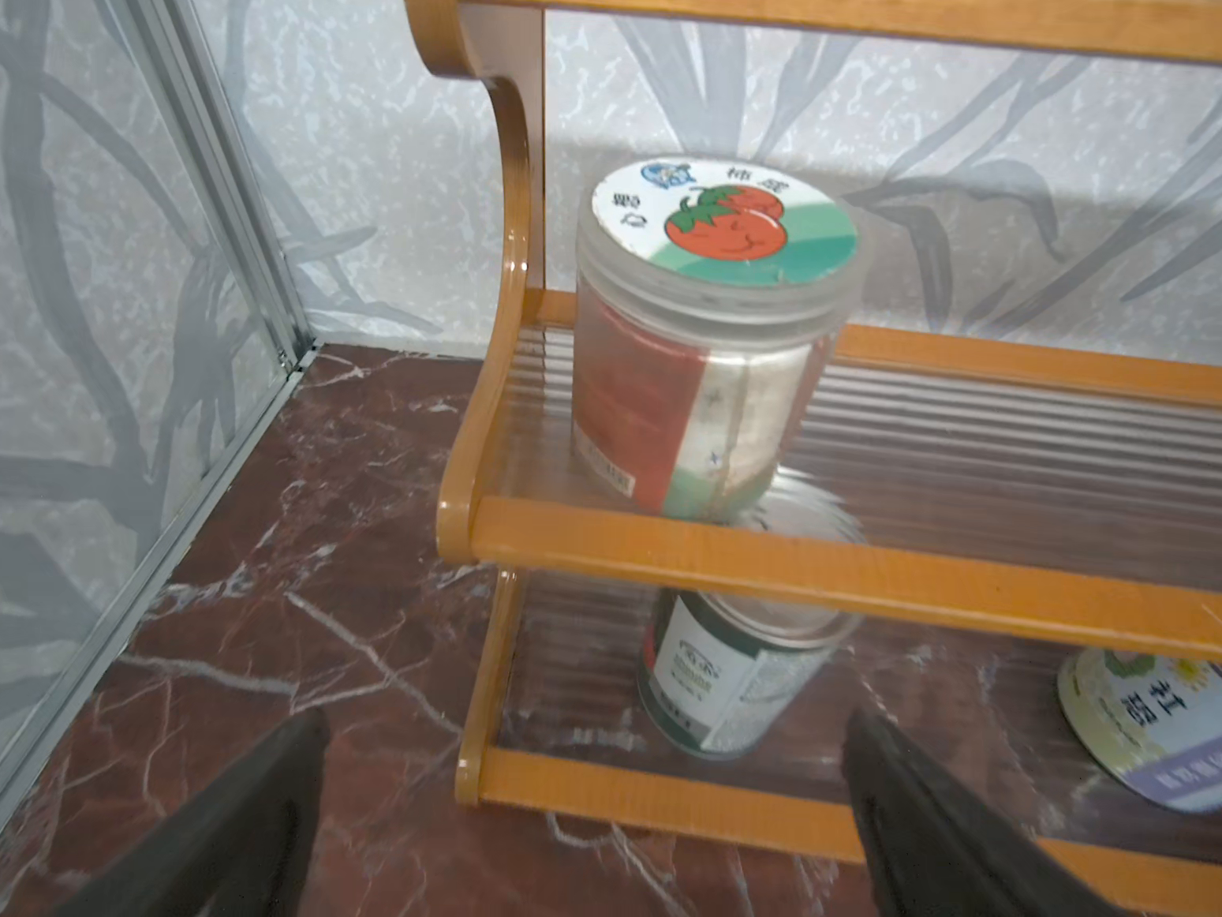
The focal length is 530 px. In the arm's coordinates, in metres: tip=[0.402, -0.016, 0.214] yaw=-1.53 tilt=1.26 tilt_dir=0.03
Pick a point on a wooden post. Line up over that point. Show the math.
Wooden post: pixel (489, 690)
Where the gripper would land: (559, 903)
Offset right in the image ~ -0.037 m
Offset up in the image ~ 0.071 m
Image right, in the arm's axes = (cos(yaw), sin(yaw)) = (cos(-1.53), sin(-1.53)) = (0.041, -0.999)
Image up, in the arm's axes = (-sin(yaw), cos(yaw)) = (0.999, 0.041)
Move = offset right * image right + offset up * image up = -0.037 * (0.041, -0.999) + 0.071 * (0.999, 0.041) = (0.069, 0.040) m
New position = tip + move = (0.402, -0.016) + (0.069, 0.040) = (0.471, 0.024) m
Distance to move = sqrt(0.069**2 + 0.040**2) = 0.080 m
Lined up before moving (within 0.02 m)? 0.080 >= 0.02, so no
